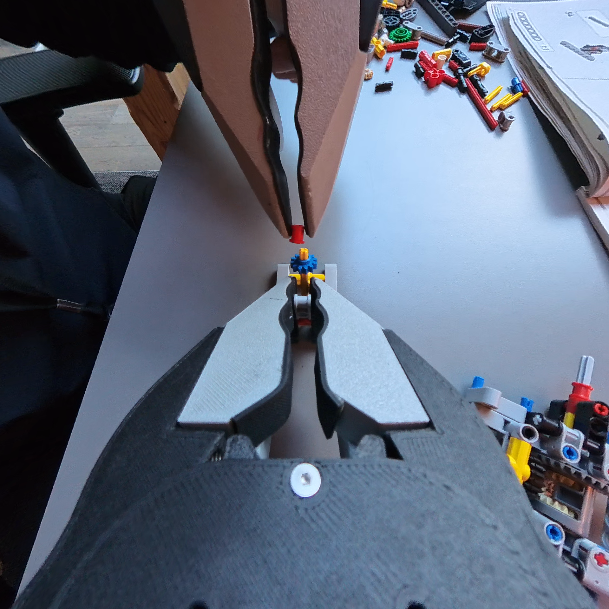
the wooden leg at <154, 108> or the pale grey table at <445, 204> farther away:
The wooden leg
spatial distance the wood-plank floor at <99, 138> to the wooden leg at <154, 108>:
74.1 cm
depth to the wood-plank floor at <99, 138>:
131.6 cm
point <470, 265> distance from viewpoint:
17.4 cm
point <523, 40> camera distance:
23.8 cm
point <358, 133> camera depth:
22.6 cm
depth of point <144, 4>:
19.7 cm
